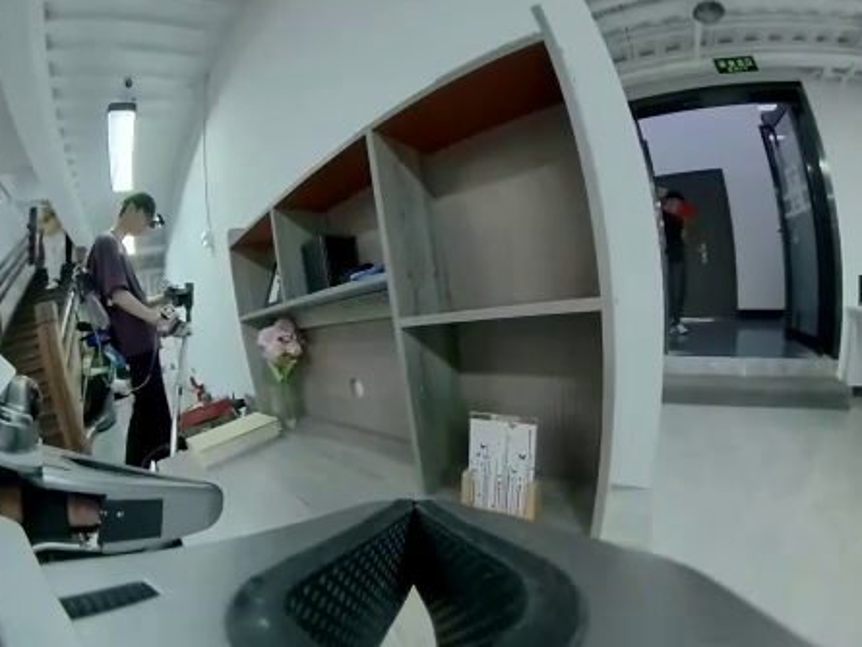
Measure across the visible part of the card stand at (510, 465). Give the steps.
Actual size ≈ 9.0 cm
Opposite edges: (468, 461), (536, 469)
Apparent size = √((536 - 468)² + (469 - 461)²) = 68 px
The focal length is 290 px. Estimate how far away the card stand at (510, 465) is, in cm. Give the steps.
Distance = focal length × actual size / apparent size = 290 × 9.0 / 68 = 38.4 cm
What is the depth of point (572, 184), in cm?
32.1
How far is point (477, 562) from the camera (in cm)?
7.3
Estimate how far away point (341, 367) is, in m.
0.726
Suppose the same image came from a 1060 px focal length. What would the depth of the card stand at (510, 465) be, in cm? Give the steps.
Distance = focal length × actual size / apparent size = 1060 × 9.0 / 68 = 140.3 cm
